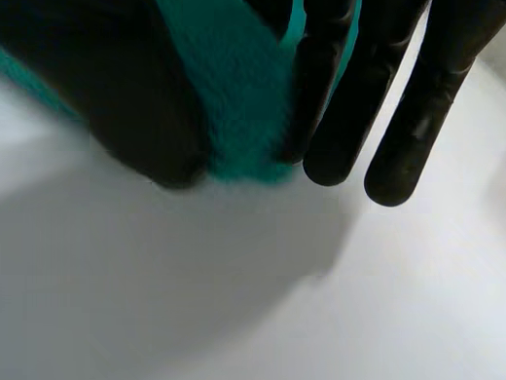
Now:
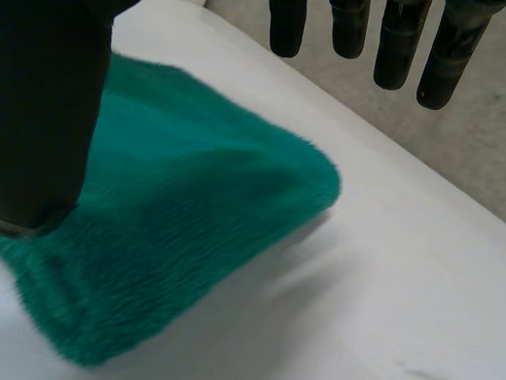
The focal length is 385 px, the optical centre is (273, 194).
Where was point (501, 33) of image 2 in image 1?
out of view
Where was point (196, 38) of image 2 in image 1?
out of view
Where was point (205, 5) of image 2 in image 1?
out of view
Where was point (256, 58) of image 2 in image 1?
out of view
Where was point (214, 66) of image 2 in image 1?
out of view
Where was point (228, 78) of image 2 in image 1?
out of view
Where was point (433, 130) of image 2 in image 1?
out of view
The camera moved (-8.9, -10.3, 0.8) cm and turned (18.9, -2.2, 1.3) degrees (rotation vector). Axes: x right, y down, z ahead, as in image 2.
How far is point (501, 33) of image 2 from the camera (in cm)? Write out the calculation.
Same point in image 1: out of view, so can't triangulate
Estimated depth: about 59.8 cm
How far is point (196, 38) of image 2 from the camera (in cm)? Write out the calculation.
Same point in image 1: out of view, so can't triangulate
Estimated depth: about 58.7 cm
